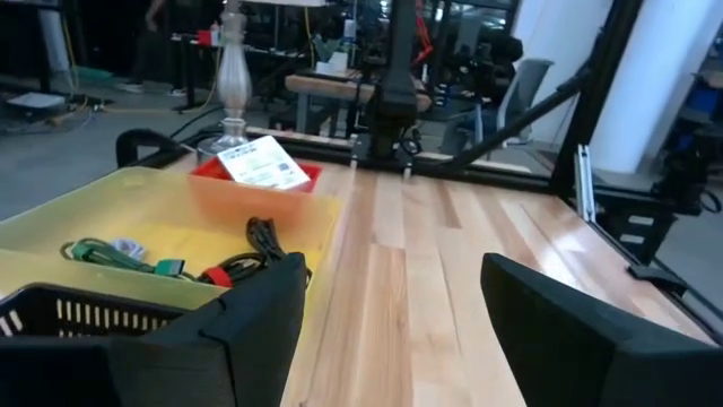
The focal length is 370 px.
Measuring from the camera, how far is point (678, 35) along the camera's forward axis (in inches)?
125.37

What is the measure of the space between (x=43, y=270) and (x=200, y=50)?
13.768ft

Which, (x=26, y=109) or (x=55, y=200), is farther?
(x=26, y=109)

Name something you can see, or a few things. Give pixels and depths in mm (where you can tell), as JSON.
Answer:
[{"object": "black cable", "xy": [266, 236]}, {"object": "packet", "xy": [262, 166], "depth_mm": 499}, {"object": "cord", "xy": [113, 251]}]

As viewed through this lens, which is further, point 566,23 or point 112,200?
point 566,23

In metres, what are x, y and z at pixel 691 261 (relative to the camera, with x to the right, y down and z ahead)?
(2.118, 0.355, 2.334)

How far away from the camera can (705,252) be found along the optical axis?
2.48 m

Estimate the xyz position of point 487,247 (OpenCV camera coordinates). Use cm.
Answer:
(17.0, 5.5, 50.3)

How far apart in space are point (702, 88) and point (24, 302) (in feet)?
15.89

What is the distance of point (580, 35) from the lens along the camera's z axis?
3358mm

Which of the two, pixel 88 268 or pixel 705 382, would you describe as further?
pixel 88 268

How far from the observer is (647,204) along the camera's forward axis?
724 millimetres

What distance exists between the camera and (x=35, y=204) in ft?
6.72

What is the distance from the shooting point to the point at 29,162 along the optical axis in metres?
2.54

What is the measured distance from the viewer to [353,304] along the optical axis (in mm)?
358

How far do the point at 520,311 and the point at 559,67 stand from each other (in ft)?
13.42

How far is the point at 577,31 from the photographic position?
10.968ft

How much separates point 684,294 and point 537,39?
141.82 inches
